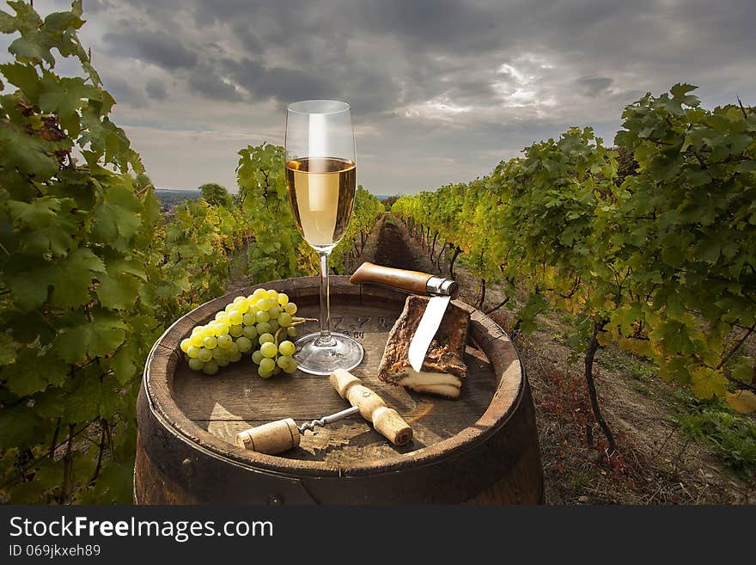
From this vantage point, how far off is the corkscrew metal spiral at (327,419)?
About 39.3cm
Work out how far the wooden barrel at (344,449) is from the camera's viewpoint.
About 37.8cm
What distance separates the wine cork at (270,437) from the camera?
About 36.3cm
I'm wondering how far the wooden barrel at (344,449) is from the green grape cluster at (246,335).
About 16.5cm
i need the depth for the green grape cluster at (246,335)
About 49.1cm
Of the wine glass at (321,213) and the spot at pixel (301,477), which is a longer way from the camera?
The wine glass at (321,213)
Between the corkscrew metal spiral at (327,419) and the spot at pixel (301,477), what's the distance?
About 7.2cm
